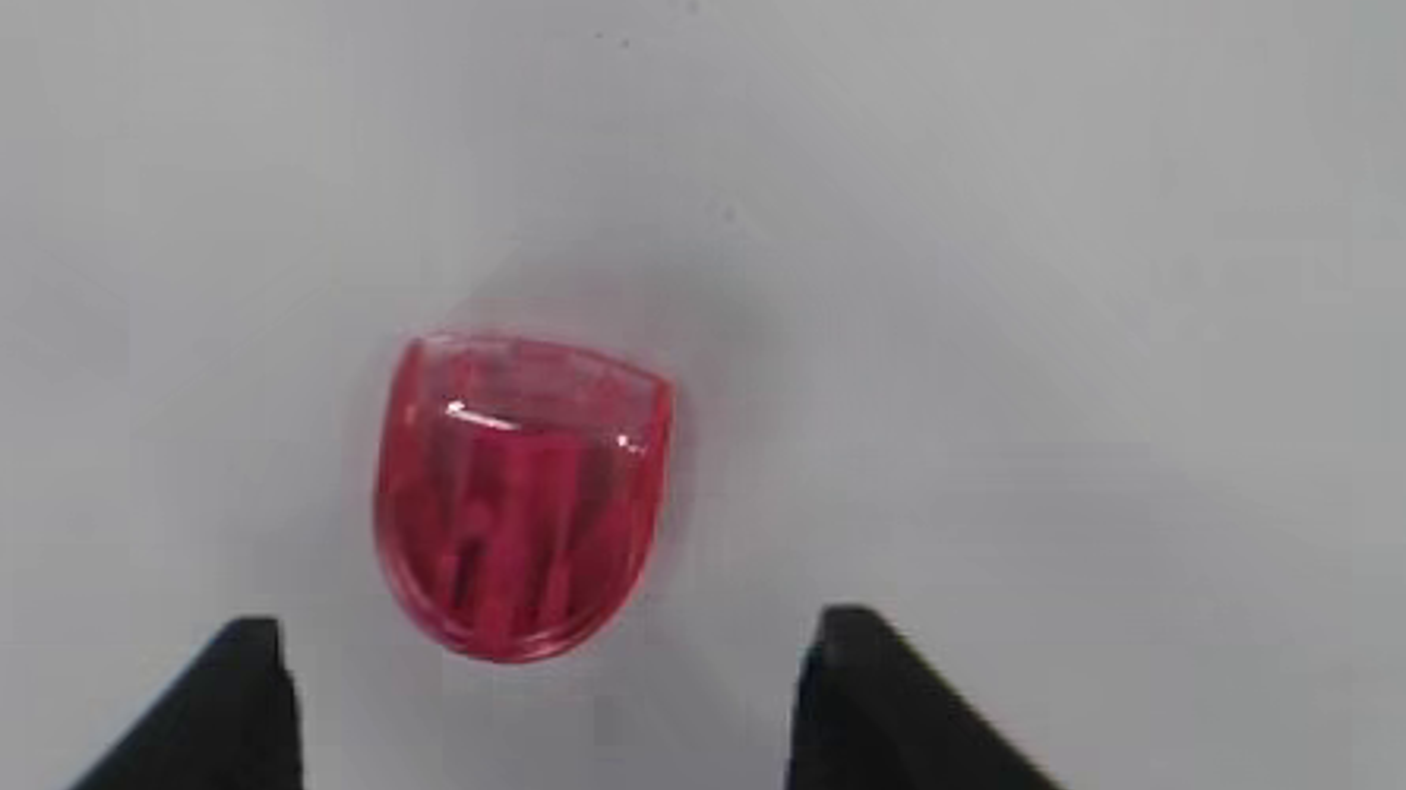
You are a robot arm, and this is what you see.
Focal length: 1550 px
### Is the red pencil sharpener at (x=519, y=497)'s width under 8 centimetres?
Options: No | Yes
Yes

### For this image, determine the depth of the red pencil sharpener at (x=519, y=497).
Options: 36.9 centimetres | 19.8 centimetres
19.8 centimetres

